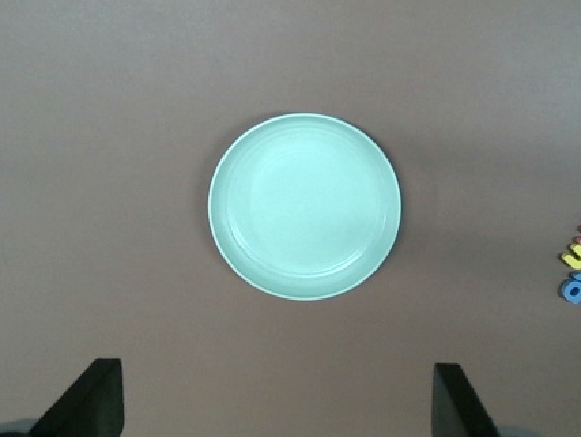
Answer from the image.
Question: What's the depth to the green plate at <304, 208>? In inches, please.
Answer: Approximately 22.4 in.

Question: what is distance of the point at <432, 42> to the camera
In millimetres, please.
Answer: Approximately 520 mm.

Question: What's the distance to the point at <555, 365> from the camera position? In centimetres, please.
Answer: Approximately 61.1 cm.

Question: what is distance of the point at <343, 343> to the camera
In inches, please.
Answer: Approximately 24.2 in.

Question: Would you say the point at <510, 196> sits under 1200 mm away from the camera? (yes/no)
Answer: Yes.

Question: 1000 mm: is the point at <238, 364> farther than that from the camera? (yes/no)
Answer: No.

